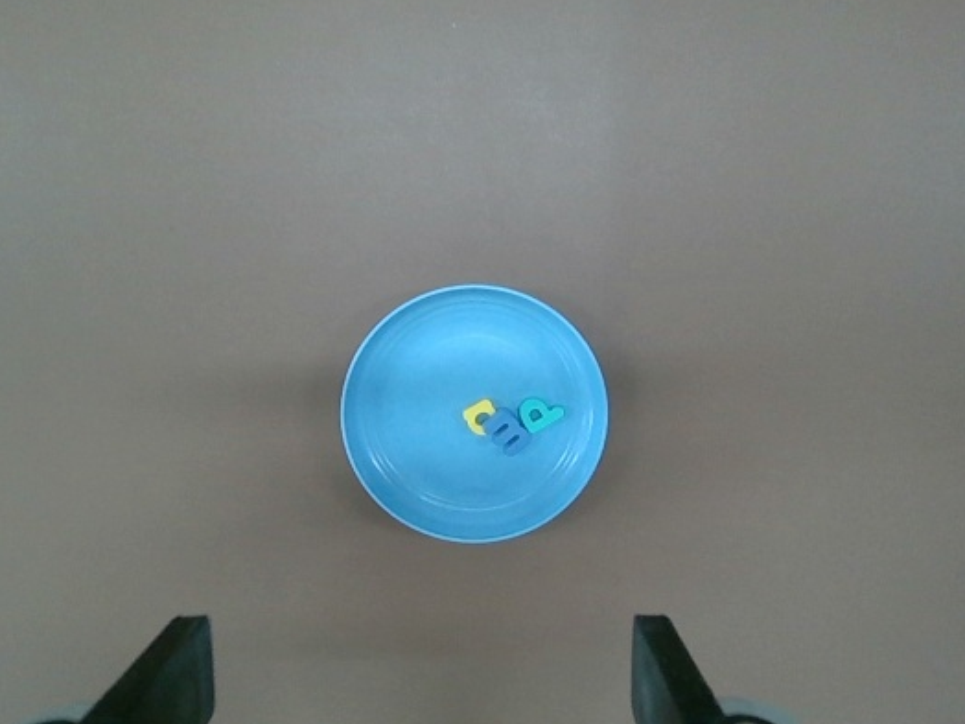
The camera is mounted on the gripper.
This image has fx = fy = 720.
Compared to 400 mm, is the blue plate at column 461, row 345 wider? No.
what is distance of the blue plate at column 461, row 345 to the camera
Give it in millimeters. Around 538 mm.
